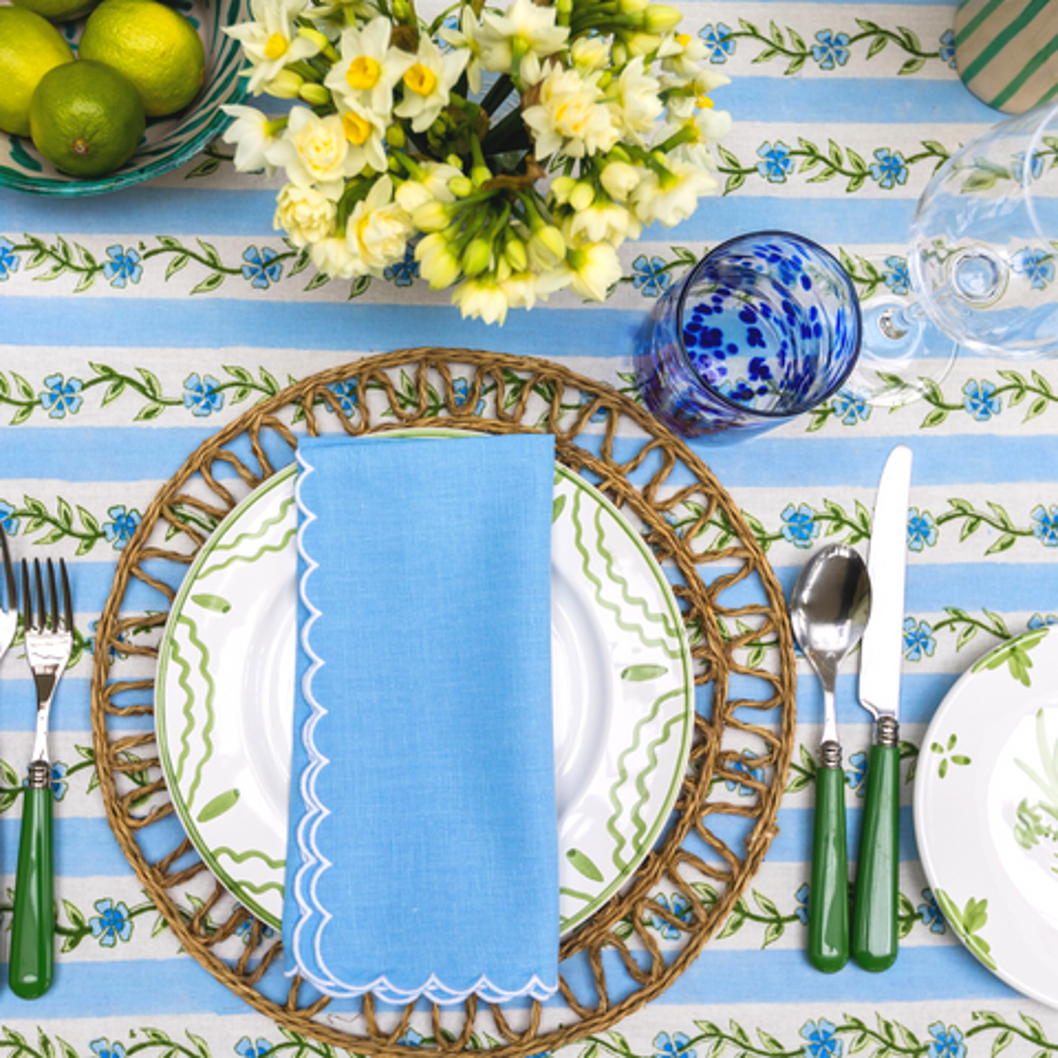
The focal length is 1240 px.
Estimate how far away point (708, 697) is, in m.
0.602
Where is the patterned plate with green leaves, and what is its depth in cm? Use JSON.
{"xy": [589, 695], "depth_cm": 57.7}
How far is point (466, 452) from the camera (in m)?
0.546
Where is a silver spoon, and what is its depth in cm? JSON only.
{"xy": [825, 651], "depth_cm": 60.3}
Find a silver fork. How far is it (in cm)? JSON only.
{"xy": [36, 801], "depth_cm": 57.0}
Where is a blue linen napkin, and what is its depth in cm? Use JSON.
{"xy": [424, 721], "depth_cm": 54.2}
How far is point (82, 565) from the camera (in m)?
0.594
